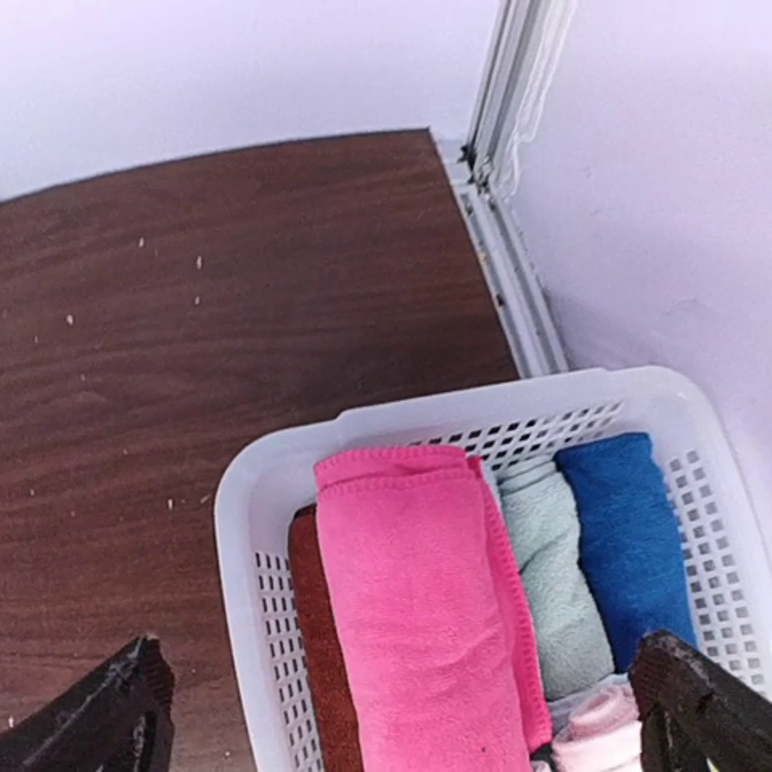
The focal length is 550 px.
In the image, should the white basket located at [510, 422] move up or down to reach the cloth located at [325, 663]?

down

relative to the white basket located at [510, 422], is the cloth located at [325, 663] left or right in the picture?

left

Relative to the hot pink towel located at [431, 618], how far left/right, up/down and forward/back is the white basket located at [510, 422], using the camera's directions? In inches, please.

1.7 inches to the right; 2.7 inches up; 2.9 inches forward

